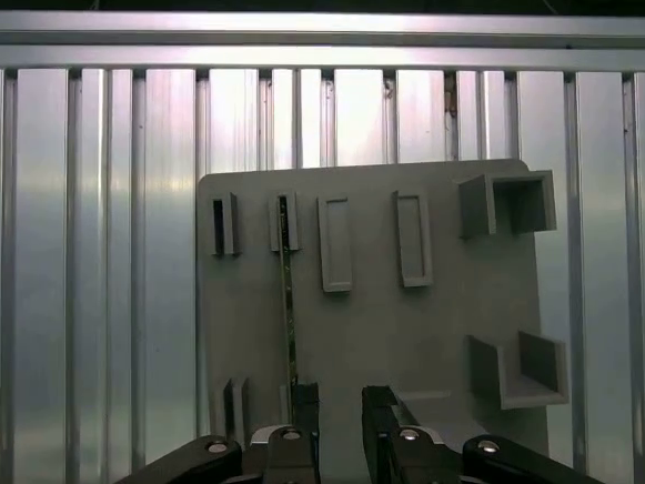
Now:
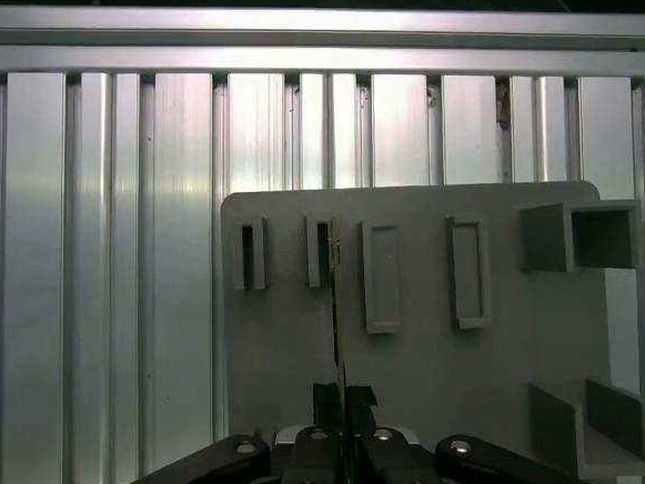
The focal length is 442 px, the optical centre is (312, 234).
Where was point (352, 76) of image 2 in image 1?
[318, 71]
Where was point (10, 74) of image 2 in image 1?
[20, 71]
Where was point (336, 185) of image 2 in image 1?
[301, 167]
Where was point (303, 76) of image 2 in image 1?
[275, 71]
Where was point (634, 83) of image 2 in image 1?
[568, 77]
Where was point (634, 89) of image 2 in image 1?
[568, 82]
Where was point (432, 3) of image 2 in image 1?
[421, 3]
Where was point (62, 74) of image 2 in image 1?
[65, 70]
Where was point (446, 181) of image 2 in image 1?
[399, 162]
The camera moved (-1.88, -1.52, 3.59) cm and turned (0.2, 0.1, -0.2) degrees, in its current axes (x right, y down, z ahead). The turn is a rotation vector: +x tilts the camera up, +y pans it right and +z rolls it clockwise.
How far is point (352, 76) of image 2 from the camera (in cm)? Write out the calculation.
Same point in image 1: (318, 71)
Lens distortion: small
Without the rotation = (318, 71) rotated by (-0.2, -0.1, 0.2) degrees = (318, 73)
Parallax in x = 318 - 352 = -34 px
Pixels from centre = 318 - 312 = 6 px
Depth = (focal length * move right - pixels from centre * move ahead) / parallax = (442 * (-1.88) - 6 * 3.59) / (-34) = (-830.96 - 21.54) / (-34) = -852.5 / (-34) = 25.1 cm
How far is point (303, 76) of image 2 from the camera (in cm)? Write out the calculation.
Same point in image 1: (275, 71)
Lens distortion: small
Without the rotation = (275, 71) rotated by (-0.2, -0.1, 0.2) degrees = (275, 73)
Parallax in x = 275 - 303 = -28 px
Pixels from centre = 275 - 312 = -37 px
Depth = (focal length * move right - pixels from centre * move ahead) / parallax = (442 * (-1.88) - (-37) * 3.59) / (-28) = (-830.96 - (-132.83)) / (-28) = -698.13 / (-28) = 24.9 cm
